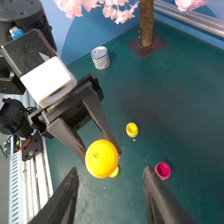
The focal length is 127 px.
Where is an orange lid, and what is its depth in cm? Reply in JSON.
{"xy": [101, 158], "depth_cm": 12.5}
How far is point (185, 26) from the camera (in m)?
0.57
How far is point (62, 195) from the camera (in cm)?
6.8
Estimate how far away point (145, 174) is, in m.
0.09
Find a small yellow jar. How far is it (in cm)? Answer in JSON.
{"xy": [132, 130], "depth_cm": 36.6}
